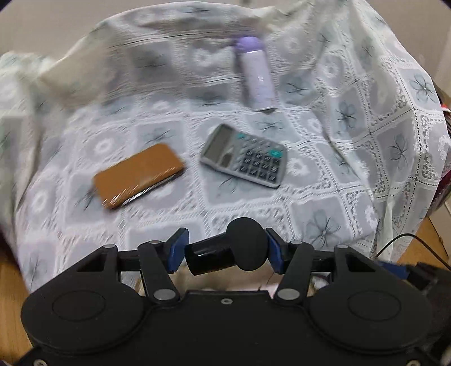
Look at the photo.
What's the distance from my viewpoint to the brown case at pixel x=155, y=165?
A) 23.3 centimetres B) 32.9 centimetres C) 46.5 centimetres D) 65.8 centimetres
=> B
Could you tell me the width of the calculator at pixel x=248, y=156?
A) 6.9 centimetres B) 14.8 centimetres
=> B
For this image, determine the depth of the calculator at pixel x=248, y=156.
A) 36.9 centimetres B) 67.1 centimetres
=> A
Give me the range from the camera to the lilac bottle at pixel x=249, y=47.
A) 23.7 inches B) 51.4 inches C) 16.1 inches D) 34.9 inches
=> C
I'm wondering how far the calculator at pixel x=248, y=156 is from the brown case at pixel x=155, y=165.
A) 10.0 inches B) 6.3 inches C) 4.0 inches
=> B
